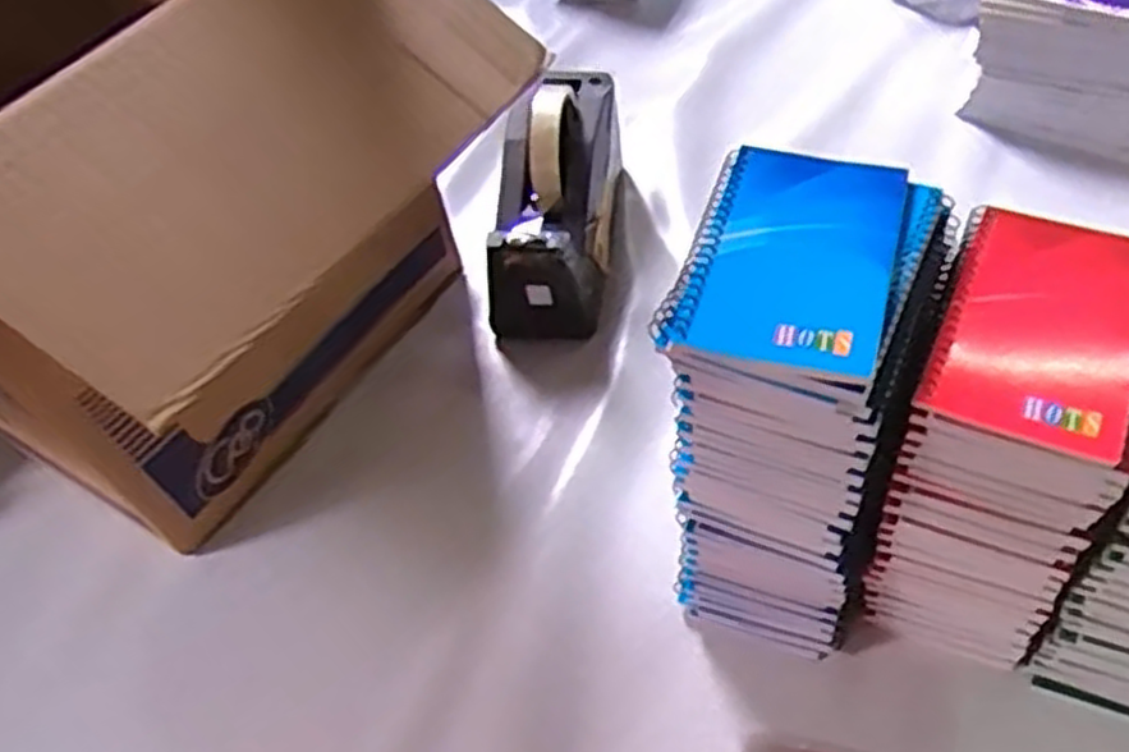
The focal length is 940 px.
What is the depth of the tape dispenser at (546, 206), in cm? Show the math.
Edge pixels: (570, 71), (538, 340)
Physical size ≈ 20.4 cm
Size in pixels = sqrt((570 - 538)^2 + (340 - 71)^2) = 271 px
Distance from the camera = focal length * physical size / size in pixels = 940 * 20.4 / 271 = 70.8 cm
